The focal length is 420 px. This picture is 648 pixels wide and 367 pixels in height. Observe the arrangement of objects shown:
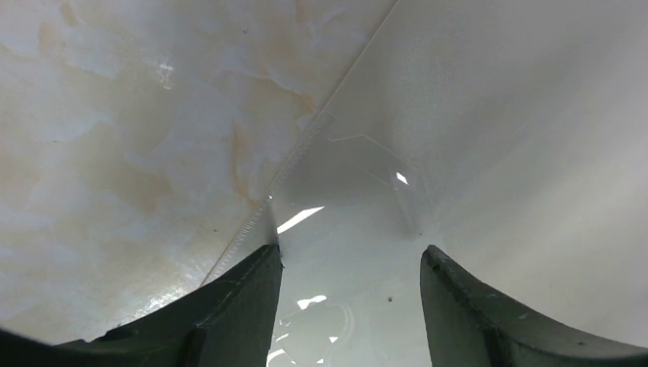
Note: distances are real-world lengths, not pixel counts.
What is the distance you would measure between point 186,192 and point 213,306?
0.056m

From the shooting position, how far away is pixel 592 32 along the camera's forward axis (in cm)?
12.6

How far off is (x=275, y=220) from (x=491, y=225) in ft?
0.270

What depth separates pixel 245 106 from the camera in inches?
4.92

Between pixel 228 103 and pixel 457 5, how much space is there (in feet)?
0.231

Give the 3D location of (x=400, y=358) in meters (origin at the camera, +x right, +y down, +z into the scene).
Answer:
(0.036, 0.082, 0.192)

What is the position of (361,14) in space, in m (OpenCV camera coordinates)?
(0.010, -0.046, 0.116)

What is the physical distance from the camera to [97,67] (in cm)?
11.5

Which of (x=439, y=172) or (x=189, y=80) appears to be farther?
(x=439, y=172)

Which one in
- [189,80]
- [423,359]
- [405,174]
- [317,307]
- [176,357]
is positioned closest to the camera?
[176,357]

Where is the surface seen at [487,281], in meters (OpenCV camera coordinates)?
(0.070, 0.042, 0.174)

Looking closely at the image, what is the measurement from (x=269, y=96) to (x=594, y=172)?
12.2 centimetres

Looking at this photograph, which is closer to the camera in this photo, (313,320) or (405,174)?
(405,174)

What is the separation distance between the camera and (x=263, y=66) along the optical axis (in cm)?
12.0

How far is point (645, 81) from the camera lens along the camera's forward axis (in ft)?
0.448

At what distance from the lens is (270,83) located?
123mm

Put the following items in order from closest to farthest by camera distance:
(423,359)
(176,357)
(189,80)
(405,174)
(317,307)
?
(176,357), (189,80), (405,174), (317,307), (423,359)

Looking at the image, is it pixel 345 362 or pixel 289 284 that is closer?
pixel 289 284

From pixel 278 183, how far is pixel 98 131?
0.054 meters

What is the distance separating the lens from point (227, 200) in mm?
140

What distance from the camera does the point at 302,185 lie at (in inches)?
5.54

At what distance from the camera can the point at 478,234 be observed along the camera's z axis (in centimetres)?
16.1

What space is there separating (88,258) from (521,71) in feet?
0.504
